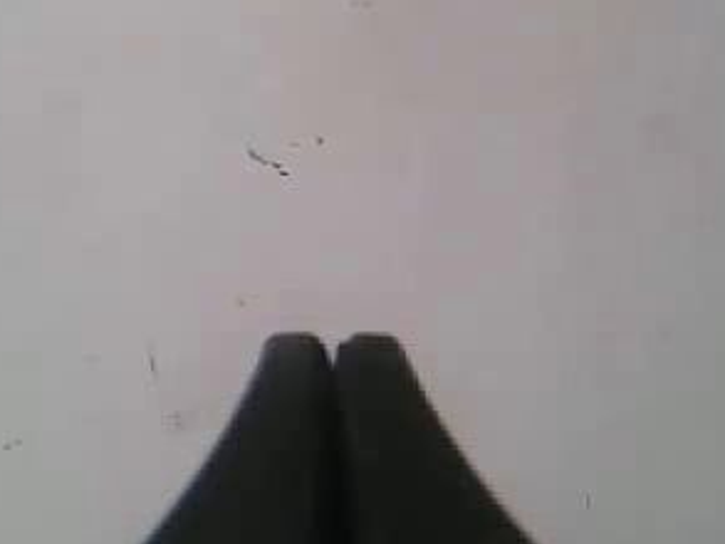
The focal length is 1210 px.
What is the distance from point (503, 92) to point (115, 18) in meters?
0.12

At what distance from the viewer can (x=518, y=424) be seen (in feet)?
0.92

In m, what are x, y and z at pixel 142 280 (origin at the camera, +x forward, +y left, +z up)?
(0.302, 0.054, -0.002)

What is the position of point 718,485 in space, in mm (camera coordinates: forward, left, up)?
(274, -76, -45)

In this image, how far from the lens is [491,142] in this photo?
1.116ft

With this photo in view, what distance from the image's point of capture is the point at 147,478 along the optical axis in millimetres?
268

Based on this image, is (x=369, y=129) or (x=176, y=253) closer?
(x=176, y=253)

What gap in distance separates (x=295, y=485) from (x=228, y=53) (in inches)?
11.20

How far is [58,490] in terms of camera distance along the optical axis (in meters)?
0.26

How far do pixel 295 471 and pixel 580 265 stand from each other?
9.00 inches

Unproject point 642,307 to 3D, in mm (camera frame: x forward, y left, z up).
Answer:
(304, -68, -8)

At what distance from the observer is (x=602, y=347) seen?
0.30 metres

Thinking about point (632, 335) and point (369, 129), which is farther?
point (369, 129)

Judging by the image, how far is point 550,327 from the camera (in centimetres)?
29.9

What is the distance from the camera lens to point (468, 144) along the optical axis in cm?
33.9

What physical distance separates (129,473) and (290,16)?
16.4cm

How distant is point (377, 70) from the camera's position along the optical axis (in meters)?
0.36

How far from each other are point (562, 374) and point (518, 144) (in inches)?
3.03

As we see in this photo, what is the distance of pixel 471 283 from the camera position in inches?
12.08
